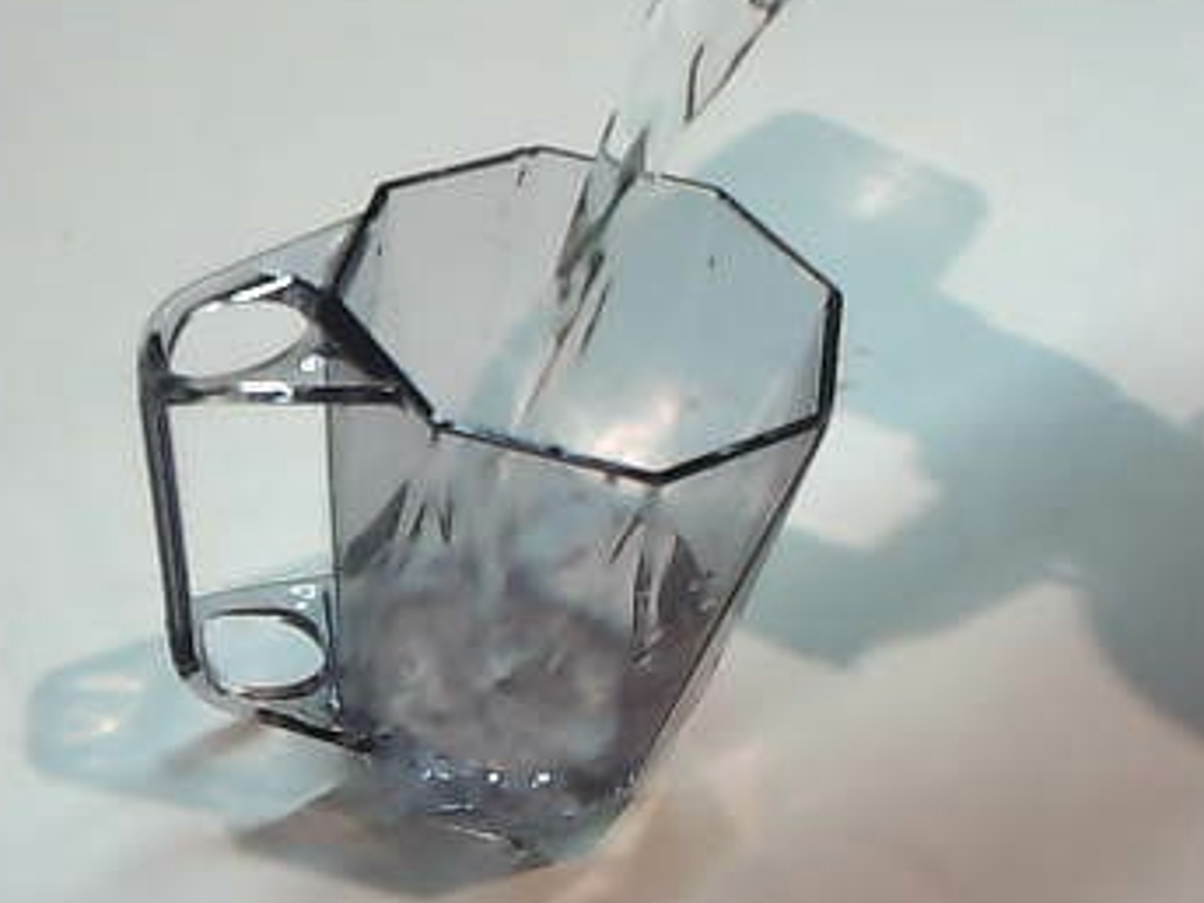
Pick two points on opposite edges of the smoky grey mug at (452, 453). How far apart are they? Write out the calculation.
Physical size ~ 11.1 cm
Edges: (305, 734), (597, 179)
Size in the image = sqrt((597 - 305)**2 + (734 - 179)**2) = 627 px
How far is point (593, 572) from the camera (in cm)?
23.4
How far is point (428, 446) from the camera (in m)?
0.222
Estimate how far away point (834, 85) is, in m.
0.516
